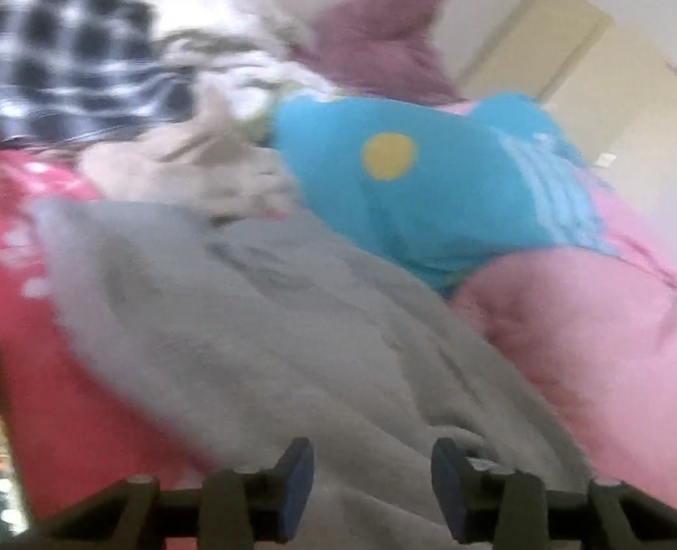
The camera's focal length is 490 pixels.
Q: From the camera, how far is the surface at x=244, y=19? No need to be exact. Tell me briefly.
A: 62 cm from the camera.
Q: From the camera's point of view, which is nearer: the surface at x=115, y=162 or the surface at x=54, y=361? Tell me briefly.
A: The surface at x=54, y=361, I think.
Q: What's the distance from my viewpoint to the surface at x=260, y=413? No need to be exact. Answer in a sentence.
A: That's 23 cm.
